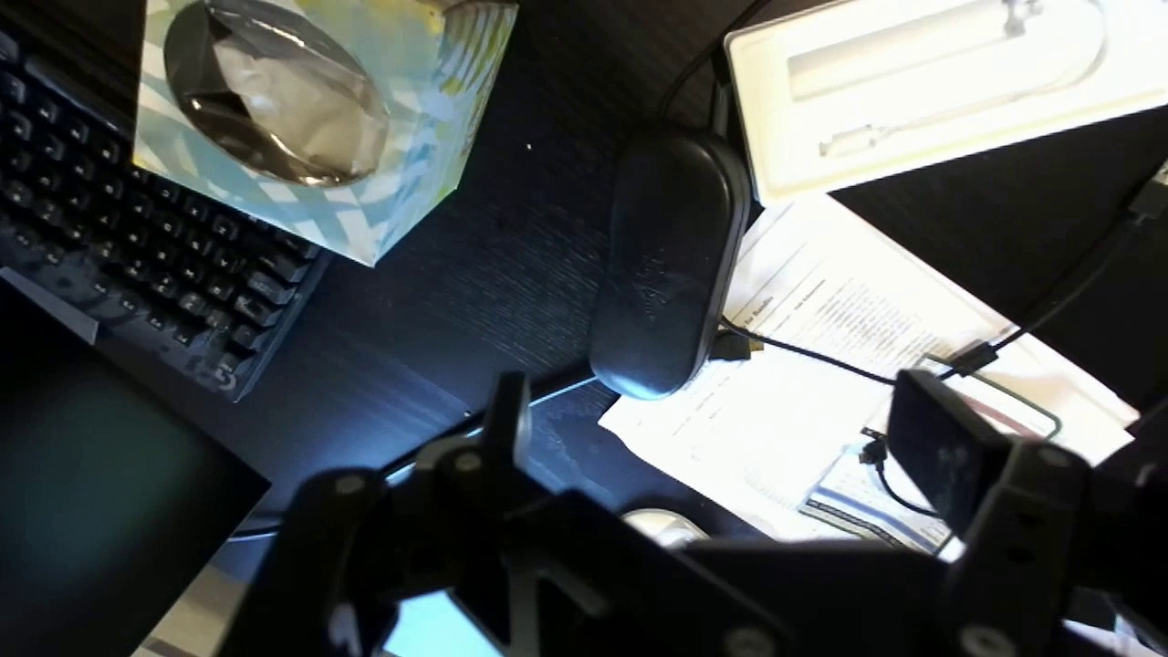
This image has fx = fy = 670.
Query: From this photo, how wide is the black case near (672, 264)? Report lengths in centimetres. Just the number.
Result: 7.2
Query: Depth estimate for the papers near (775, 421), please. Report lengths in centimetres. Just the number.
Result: 47.5
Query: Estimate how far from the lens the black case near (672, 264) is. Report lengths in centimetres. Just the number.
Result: 37.8
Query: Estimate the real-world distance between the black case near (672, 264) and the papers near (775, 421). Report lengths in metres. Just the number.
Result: 0.164
